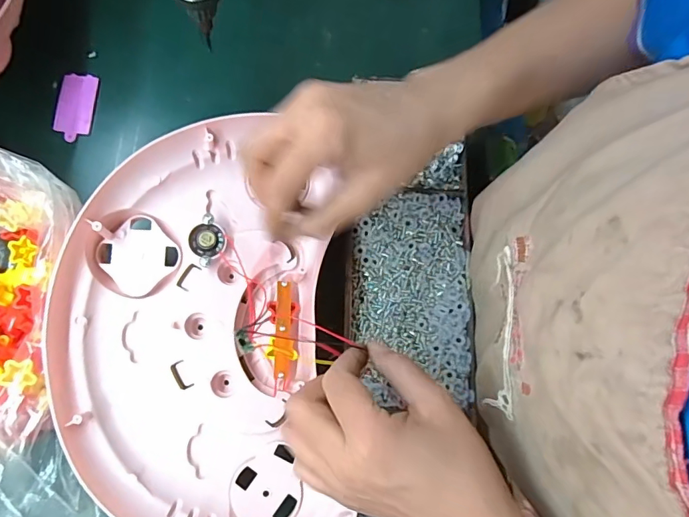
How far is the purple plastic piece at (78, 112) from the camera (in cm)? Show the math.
Edge pixels: (82, 74), (69, 143)
Actual size ≈ 6.7 cm
Apparent size = sqrt((82 - 69)^2 + (143 - 74)^2) = 70 px
Focal length ≈ 450 px
Depth = focal length * actual size / apparent size = 450 * 6.7 / 70 = 43.1 cm
